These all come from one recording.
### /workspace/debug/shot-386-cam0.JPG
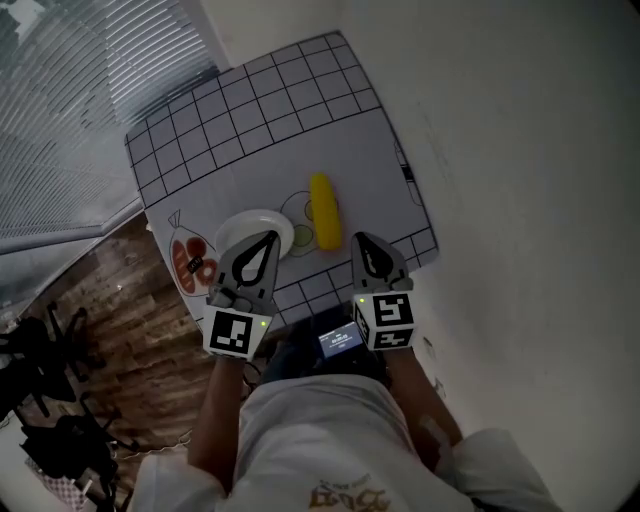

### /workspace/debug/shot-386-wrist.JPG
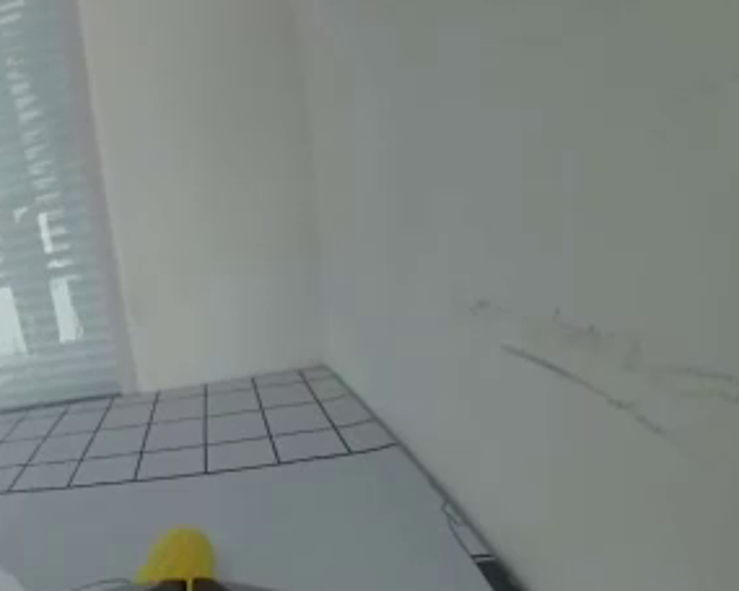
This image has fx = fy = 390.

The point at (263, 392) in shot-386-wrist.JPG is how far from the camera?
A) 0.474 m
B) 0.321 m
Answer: A
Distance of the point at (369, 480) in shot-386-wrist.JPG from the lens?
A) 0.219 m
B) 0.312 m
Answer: B
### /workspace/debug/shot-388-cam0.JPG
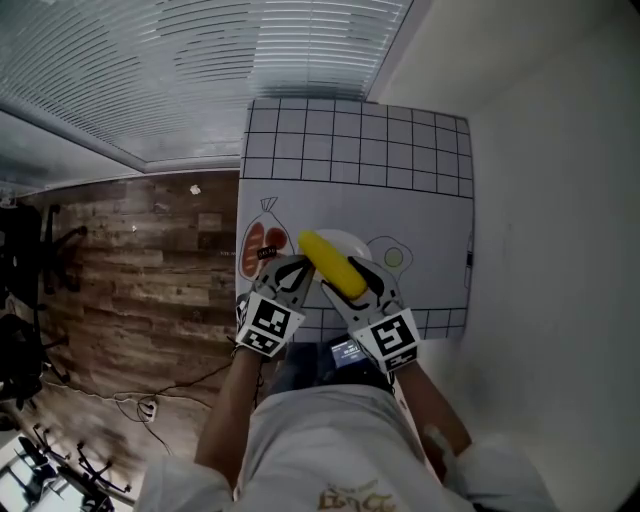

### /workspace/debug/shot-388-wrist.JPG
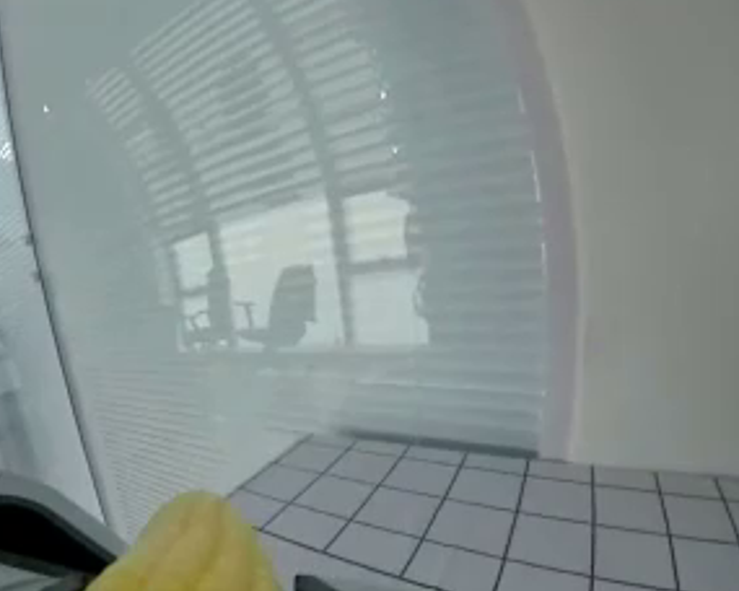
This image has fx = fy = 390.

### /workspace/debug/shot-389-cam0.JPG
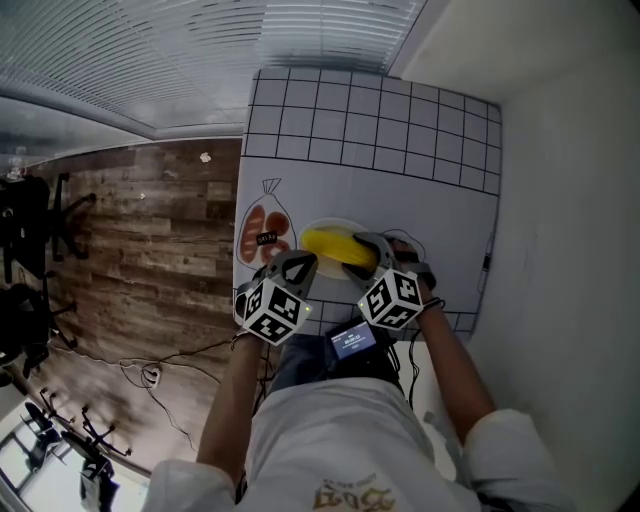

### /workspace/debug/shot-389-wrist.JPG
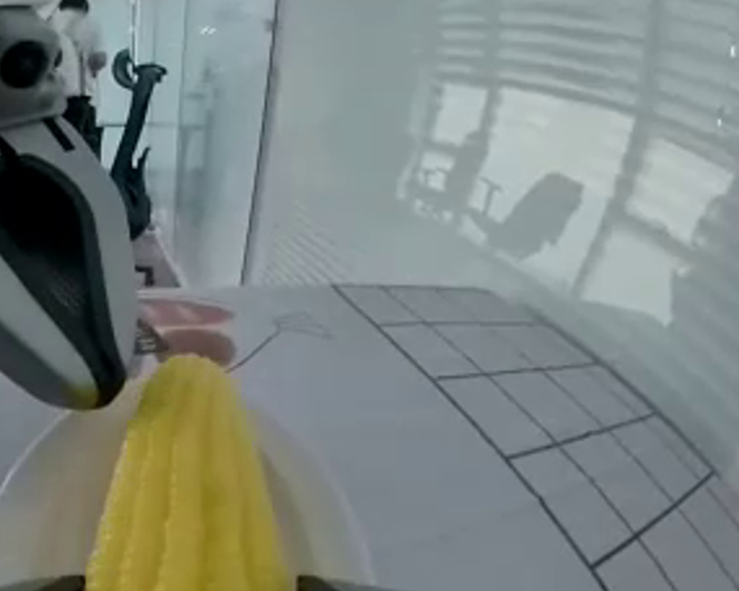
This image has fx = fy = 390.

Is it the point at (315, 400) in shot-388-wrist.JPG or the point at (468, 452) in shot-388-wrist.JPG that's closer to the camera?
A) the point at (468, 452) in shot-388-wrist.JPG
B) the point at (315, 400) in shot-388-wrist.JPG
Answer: A
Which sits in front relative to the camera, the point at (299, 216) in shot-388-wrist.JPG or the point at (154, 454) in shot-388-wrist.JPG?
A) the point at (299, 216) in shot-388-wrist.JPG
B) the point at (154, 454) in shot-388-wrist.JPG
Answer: A
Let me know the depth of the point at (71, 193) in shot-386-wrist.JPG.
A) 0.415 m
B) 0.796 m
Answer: A
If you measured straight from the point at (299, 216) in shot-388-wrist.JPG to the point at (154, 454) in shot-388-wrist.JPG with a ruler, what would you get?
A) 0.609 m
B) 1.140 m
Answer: A
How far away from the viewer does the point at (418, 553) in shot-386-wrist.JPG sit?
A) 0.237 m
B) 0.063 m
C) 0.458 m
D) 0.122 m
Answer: A
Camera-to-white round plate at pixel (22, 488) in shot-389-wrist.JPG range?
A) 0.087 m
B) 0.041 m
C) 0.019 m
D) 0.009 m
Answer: A
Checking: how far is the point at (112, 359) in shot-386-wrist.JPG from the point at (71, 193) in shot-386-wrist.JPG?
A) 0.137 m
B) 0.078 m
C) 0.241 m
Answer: C
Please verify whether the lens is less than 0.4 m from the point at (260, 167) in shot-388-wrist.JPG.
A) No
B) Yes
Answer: A
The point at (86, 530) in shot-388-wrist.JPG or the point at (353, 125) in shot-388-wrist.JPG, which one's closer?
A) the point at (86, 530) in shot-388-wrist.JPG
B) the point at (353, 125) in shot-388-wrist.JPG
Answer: A
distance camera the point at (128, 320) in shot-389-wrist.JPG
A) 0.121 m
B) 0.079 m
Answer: A
